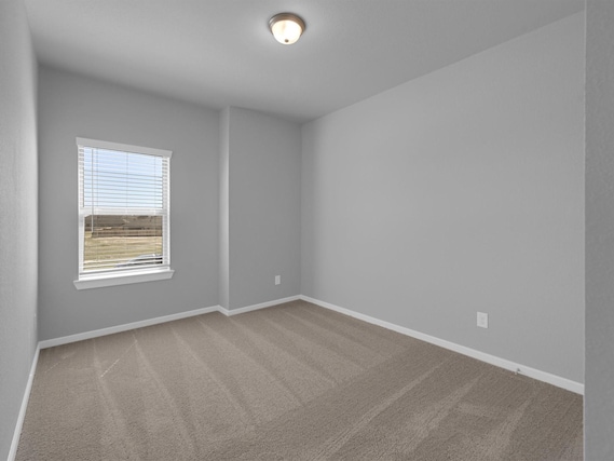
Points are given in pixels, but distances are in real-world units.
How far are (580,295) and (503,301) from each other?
49 cm

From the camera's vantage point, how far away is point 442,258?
294 cm

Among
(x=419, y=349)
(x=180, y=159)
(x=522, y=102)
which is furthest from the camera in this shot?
(x=180, y=159)

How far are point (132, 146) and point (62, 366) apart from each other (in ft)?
7.09

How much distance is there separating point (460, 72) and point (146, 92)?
3.17 m

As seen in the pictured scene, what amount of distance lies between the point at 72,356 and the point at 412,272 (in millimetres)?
3212

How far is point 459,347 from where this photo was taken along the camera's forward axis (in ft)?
9.27

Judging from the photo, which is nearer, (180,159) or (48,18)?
(48,18)

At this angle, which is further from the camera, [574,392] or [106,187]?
[106,187]

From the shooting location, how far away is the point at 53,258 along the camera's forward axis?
2.89m

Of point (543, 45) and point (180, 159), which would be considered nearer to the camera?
point (543, 45)

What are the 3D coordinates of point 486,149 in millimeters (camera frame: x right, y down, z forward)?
(1500, -677, 2641)

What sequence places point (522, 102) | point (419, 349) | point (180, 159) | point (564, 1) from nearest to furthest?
point (564, 1), point (522, 102), point (419, 349), point (180, 159)

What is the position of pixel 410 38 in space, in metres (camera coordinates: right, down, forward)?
(0.80, -1.49, 2.43)

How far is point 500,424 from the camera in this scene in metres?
1.85

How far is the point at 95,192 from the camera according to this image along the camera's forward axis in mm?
3146

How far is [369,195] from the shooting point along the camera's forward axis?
362 centimetres

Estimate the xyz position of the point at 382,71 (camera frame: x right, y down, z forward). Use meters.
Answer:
(0.72, -1.50, 2.97)

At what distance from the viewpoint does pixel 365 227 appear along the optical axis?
3669 millimetres

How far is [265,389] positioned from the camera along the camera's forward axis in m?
2.22

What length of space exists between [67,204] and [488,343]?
4011 millimetres

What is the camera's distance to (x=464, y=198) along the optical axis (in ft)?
9.15

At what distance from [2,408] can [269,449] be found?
1.24m
